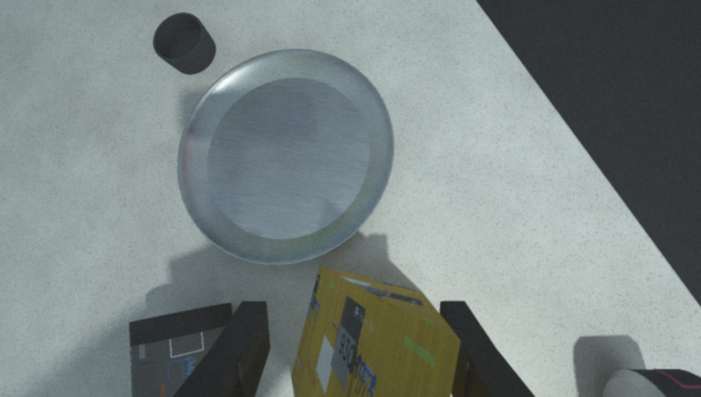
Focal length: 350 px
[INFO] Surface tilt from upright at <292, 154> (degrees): 90
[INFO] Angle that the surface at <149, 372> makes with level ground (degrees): 6
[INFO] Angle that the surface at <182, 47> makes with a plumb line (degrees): 90
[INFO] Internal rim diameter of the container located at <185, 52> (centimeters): 4
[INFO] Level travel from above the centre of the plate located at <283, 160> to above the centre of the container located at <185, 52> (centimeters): 15
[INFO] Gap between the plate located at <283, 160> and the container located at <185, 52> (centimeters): 3
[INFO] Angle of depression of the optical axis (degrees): 75
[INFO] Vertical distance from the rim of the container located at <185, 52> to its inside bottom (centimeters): 2
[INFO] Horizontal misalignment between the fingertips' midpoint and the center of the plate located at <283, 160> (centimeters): 14
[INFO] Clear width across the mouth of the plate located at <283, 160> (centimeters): 18
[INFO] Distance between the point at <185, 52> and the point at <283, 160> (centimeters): 15
